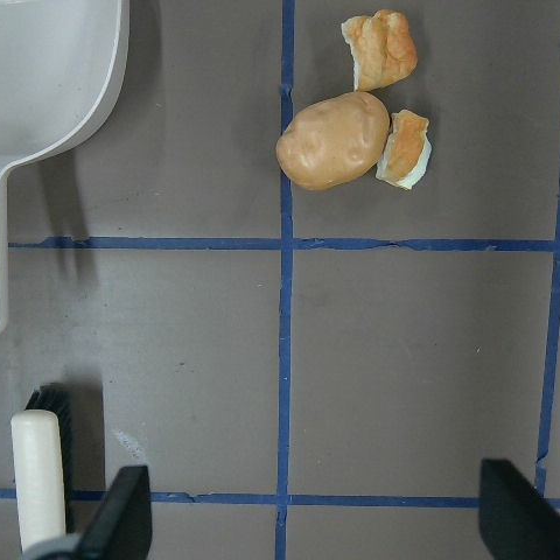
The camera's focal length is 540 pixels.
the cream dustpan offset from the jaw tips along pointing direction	33 centimeters
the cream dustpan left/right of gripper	left
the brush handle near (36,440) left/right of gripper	left
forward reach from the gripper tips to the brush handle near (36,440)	28 centimeters
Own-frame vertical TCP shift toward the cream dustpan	up
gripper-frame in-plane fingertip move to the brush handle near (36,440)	21 centimeters left / 11 centimeters down
